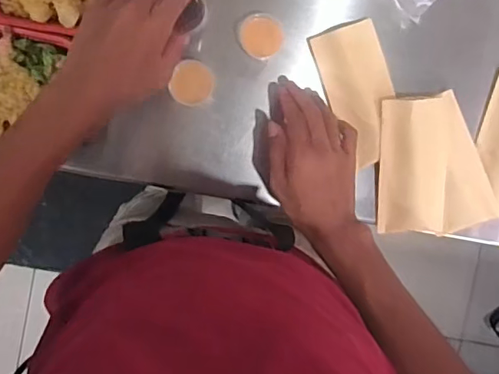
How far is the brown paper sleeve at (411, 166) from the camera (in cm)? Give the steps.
Opposite edges: (415, 98), (409, 232)
True span: about 15.3 cm
Span in the image = sqrt((415 - 409)^2 + (232 - 98)^2) = 134 px
Focal length: about 510 px
Distance = focal length * true span / span in the image = 510 * 15.3 / 134 = 58.2 cm
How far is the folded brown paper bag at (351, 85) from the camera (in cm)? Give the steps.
Opposite edges: (331, 28), (376, 163)
True span: about 16.3 cm
Span in the image = sqrt((376 - 331)^2 + (163 - 28)^2) = 142 px
Distance = focal length * true span / span in the image = 510 * 16.3 / 142 = 58.5 cm
